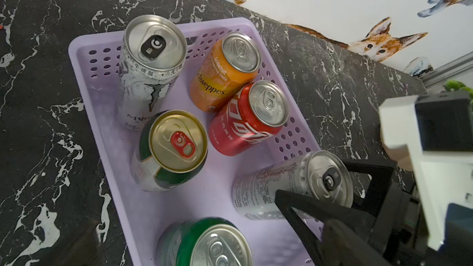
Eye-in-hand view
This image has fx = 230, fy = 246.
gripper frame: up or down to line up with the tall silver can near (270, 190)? Down.
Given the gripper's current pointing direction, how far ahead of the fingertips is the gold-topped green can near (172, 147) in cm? 10.3 centimetres.
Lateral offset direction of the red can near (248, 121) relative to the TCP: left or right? Right.
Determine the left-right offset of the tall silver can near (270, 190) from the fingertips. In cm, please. Right: 6.1 centimetres.
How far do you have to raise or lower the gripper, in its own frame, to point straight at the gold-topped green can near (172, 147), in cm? Down: 3.8 centimetres.
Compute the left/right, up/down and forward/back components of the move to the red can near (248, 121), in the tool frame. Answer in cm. Right: 3.9 centimetres, then down: 5.0 centimetres, then forward: 16.2 centimetres.
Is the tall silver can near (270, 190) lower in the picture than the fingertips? No.
